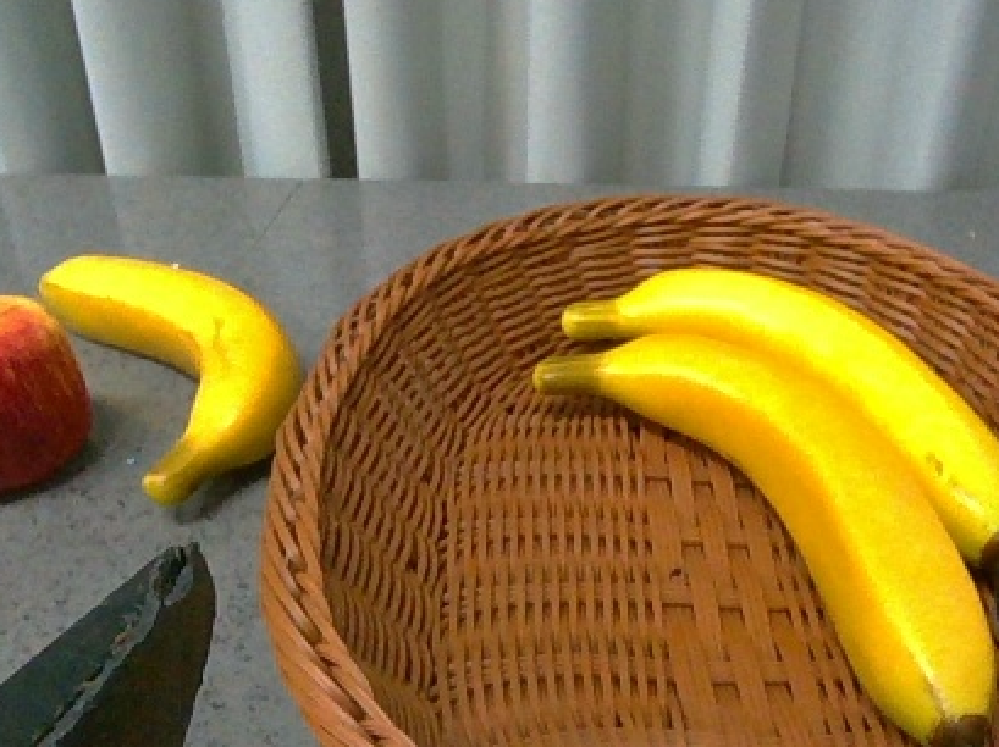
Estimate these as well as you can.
### How far across, left or right, is the yellow banana located at (948,445) from the jaws, in centimetres?
Right by 13.4 centimetres

### Gripper vs the wicker basket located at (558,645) in the camera picture: move up or move down to point straight at it?
Down

### Along the approach axis only, how far from the fingertips to the wicker basket, in centimetres?
12.3 centimetres

### what's the forward distance to the yellow banana located at (948,445) from the fingertips along the approach axis
[centimetres]
17.4 centimetres

